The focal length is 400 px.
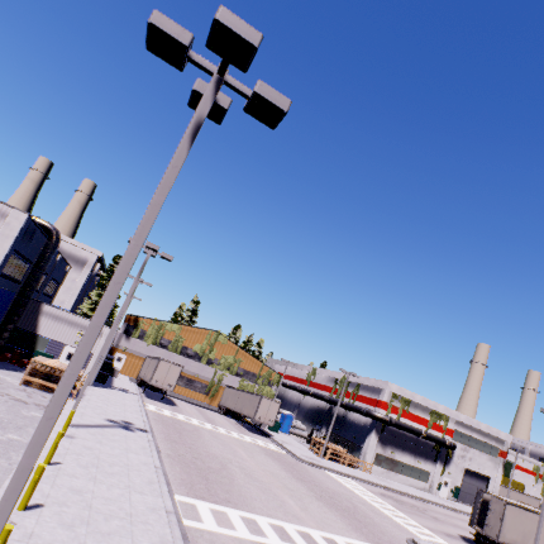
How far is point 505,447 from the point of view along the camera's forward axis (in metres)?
53.7

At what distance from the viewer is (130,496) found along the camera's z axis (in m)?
14.2

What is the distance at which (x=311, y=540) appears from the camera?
1693 cm

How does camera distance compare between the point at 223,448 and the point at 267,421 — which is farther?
the point at 267,421

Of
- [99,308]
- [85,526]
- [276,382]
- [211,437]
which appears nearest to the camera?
[99,308]

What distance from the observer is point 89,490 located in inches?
534

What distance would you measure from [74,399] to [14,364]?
8.80 meters

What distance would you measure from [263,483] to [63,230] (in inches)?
2563

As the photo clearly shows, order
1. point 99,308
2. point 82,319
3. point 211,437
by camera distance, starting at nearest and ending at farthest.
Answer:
point 99,308
point 211,437
point 82,319

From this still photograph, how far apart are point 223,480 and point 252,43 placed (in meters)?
21.5

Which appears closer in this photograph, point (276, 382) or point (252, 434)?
point (252, 434)

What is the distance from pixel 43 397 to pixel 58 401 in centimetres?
2311

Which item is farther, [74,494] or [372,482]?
[372,482]

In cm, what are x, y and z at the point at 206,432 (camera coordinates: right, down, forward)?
(-554, 1404, 3471)

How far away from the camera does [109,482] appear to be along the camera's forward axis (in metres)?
14.8

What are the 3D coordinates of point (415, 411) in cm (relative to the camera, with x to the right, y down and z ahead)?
(1854, 1812, 4961)

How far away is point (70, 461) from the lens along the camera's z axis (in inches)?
616

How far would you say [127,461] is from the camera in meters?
18.1

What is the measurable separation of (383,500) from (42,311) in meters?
32.9

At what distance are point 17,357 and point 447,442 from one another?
1888 inches

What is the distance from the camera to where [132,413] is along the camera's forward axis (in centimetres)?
2958

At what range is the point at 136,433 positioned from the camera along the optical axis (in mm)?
23860

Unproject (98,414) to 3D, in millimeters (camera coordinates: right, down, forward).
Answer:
(-10629, 8911, 25237)
